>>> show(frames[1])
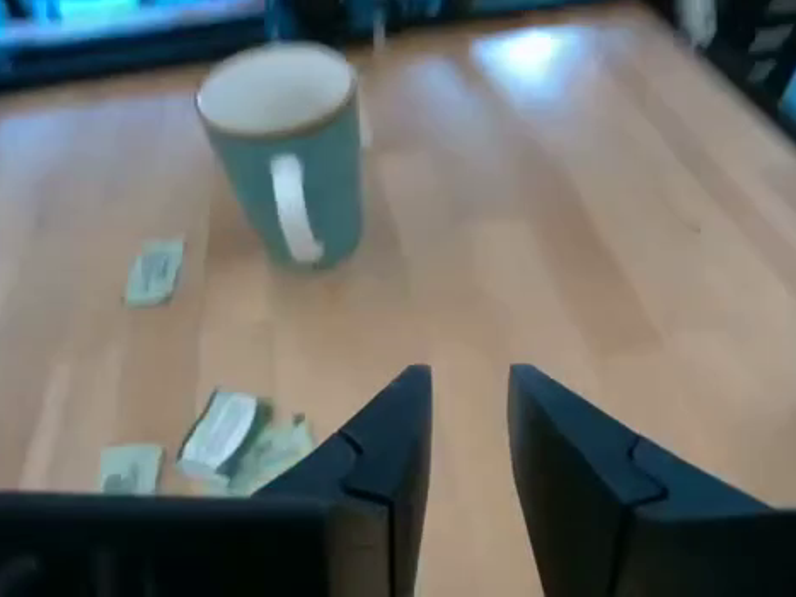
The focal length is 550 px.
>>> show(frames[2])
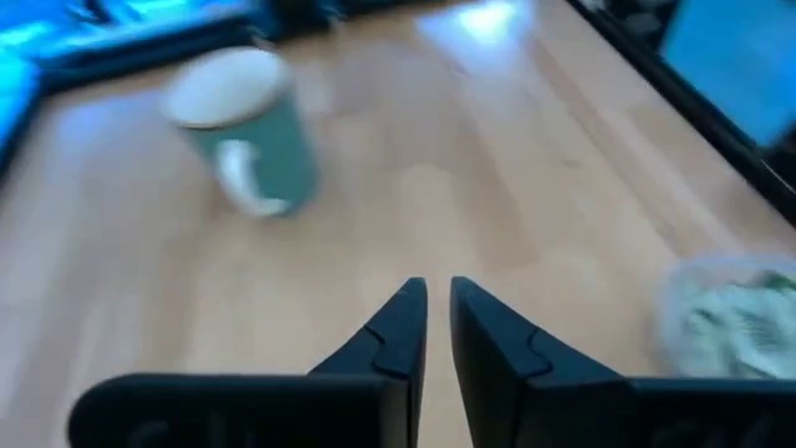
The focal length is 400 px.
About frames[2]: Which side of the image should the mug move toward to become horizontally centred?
Right
